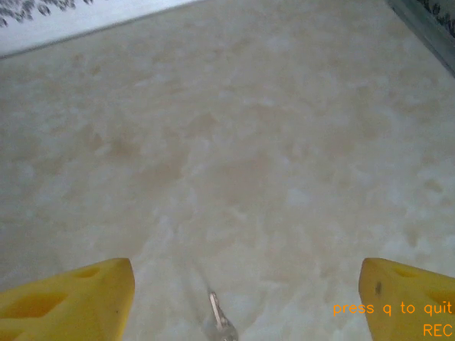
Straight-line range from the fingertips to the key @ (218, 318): 0.145 m.
